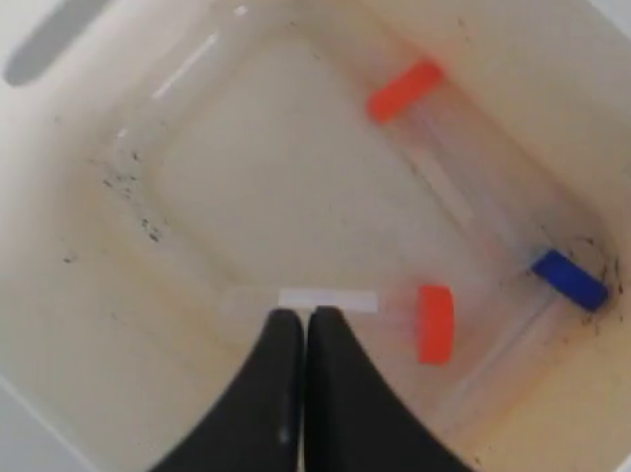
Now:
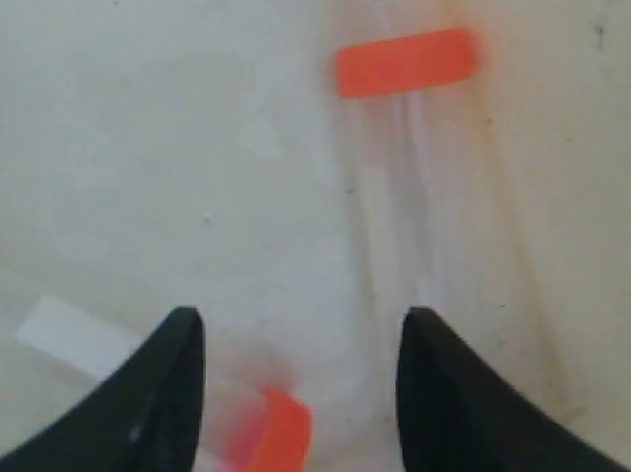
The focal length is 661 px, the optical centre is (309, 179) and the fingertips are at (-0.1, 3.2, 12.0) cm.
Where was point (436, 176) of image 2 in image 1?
[457, 140]
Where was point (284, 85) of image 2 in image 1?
[348, 132]
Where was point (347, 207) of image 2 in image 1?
[417, 180]
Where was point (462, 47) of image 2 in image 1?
[427, 68]
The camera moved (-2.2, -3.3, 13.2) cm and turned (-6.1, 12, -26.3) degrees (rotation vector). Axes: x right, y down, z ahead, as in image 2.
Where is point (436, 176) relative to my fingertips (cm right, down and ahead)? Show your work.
Same point in image 1: (457, 140)
Lens distortion: small
With the camera's turn undone = (457, 140) rotated by (6.1, -12, 26.3) degrees = (339, 111)
Disparity in x = 339 − 436 = -97 px
Pixels from centre = 339 − 309 = 30 px
Depth = (focal length × move right − pixels from centre × move ahead) / disparity = (661 × (-2.2) − 30 × 13.2) / (-97) = (-1454.2 − 396) / (-97) = -1850.2 / (-97) = 19.1 cm
Right of the camera = (x − centre x) × depth / focal length = (436 − 309) × 19.1 / 661 = 3.7 cm
Down from the camera = (y − centre y) × depth / focal length = (176 − 179) × 19.1 / 661 = -0.1 cm
Offset = (right, down, depth) − fingertips = (3.7, -0.1, 19.1) − (-0.1, 3.2, 12.0) = (3.8, -3.3, 7.1) cm
Between the fingers? no
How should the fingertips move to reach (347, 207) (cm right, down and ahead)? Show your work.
Same point in image 1: (417, 180)
Lens distortion: small
With the camera's turn undone = (417, 180) rotated by (6.1, -12, 26.3) degrees = (287, 128)
Disparity in y = 128 − 207 = -79 px
Pixels from centre = 128 − 179 = -51 px
Depth = (focal length × move down − pixels from centre × move ahead) / disparity = (661 × (-3.3) − (-51) × 13.2) / (-79) = (-2181.3 − (-673.2)) / (-79) = -1508.1 / (-79) = 19.1 cm
Right of the camera = (x − centre x) × depth / focal length = (347 − 309) × 19.1 / 661 = 1.1 cm
Down from the camera = (y − centre y) × depth / focal length = (207 − 179) × 19.1 / 661 = 0.8 cm
Offset = (right, down, depth) − fingertips = (1.1, 0.8, 19.1) − (-0.1, 3.2, 12.0) = (1.2, -2.4, 7.1) cm
Between the fingers? no
